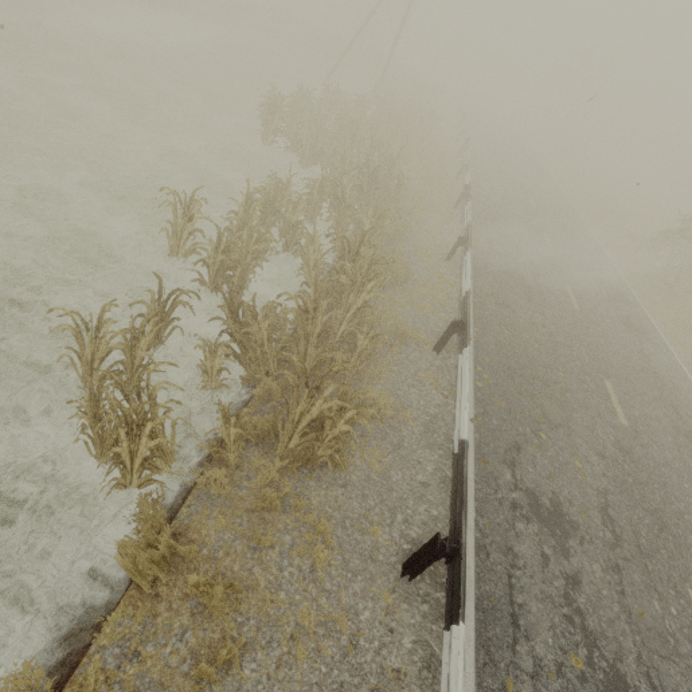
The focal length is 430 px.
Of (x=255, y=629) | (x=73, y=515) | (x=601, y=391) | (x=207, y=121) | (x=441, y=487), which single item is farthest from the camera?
(x=207, y=121)

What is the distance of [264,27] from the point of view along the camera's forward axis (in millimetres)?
34360

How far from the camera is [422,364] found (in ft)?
30.2

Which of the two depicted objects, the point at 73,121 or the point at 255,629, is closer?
the point at 255,629

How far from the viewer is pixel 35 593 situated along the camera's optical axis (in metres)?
4.45

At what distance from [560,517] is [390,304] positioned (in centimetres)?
542

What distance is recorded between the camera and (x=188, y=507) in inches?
211

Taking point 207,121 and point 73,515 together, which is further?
point 207,121

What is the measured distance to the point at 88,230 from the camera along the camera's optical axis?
8980 mm

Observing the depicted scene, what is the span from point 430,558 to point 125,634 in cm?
339

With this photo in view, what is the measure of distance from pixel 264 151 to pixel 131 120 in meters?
4.79

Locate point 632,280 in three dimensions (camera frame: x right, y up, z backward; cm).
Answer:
(1243, 296, -1972)

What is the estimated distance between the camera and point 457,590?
16.1 feet

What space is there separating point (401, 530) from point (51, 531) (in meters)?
4.39

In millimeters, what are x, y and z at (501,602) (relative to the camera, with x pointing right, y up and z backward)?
(1946, -3230, -5836)

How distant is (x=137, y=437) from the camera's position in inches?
186

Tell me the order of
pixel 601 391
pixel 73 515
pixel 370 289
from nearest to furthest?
pixel 73 515, pixel 370 289, pixel 601 391

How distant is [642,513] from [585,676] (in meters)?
3.56

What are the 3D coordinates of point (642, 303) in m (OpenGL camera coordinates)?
(11.62, 1.77, -17.86)

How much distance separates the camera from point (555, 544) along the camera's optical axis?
683 cm

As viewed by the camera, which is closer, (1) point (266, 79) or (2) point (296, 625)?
(2) point (296, 625)

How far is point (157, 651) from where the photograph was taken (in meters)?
4.18
